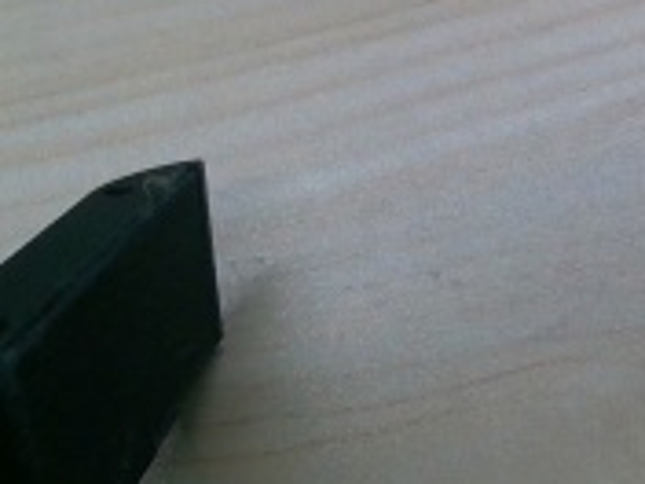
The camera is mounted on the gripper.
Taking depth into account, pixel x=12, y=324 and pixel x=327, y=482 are 1.9 inches apart.
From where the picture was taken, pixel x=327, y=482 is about 4.0 inches away.
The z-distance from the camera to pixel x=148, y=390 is 3.3 inches.
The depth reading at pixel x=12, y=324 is 2.6 inches.
